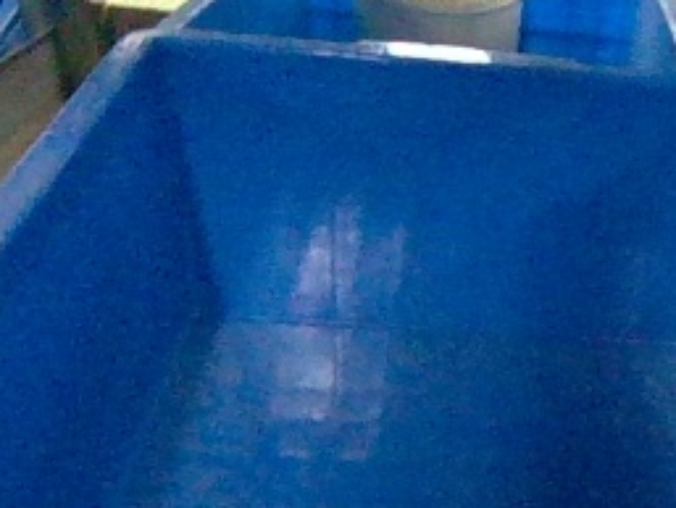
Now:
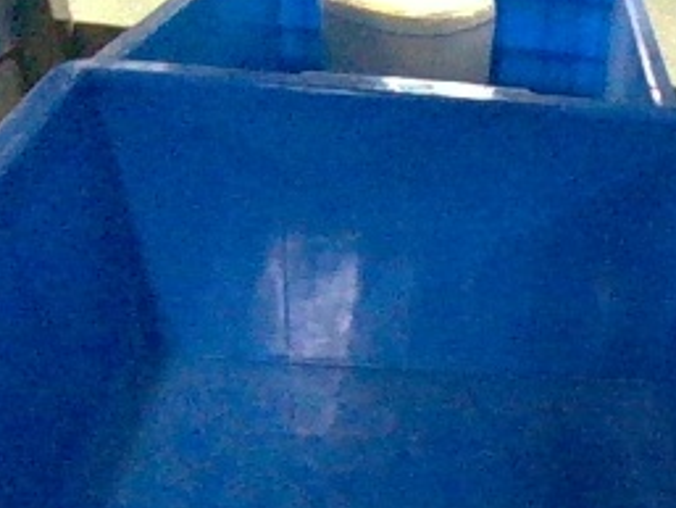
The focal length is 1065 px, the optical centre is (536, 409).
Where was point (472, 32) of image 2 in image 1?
[501, 12]
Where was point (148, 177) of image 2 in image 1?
[209, 143]
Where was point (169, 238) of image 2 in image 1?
[227, 202]
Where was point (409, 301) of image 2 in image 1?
[455, 264]
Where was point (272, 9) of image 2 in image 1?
out of view
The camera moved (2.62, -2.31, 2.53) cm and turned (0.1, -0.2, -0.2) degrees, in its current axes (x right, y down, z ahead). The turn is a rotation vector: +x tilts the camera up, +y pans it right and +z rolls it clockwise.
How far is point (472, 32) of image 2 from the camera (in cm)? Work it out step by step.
In image 1: (501, 12)
Lens distortion: small
Corrected for the turn = (501, 12) rotated by (-0.1, 0.2, 0.2) degrees = (506, 14)
Disparity in x = 506 - 472 = 34 px
Pixels from centre = 506 - 536 = -30 px
Depth = (focal length · move right - pixels from centre · move ahead) / disparity = (1065 · 2.62 - (-30) · 2.53) / 34 = (2790.3 - (-75.9)) / 34 = 2866.2 / 34 = 84.3 cm
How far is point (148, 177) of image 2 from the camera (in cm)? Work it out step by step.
In image 1: (209, 143)
Lens distortion: small
Corrected for the turn = (209, 143) rotated by (-0.1, 0.2, 0.2) degrees = (214, 144)
Disparity in x = 214 - 148 = 66 px
Pixels from centre = 214 - 536 = -322 px
Depth = (focal length · move right - pixels from centre · move ahead) / disparity = (1065 · 2.62 - (-322) · 2.53) / 66 = (2790.3 - (-814.66)) / 66 = 3604.96 / 66 = 54.6 cm
